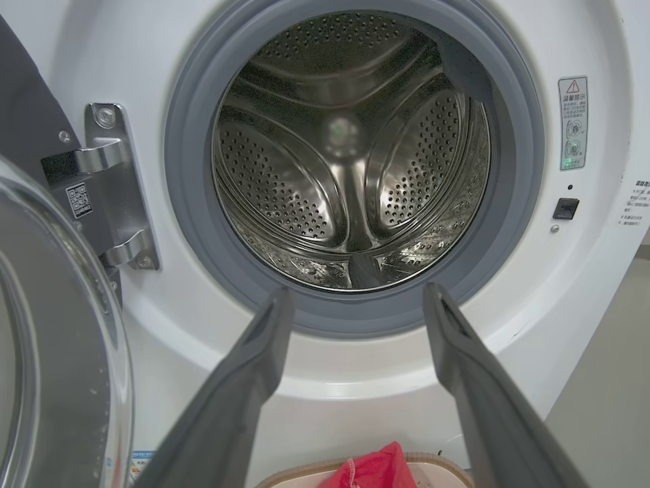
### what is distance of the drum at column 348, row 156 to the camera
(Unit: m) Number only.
0.545

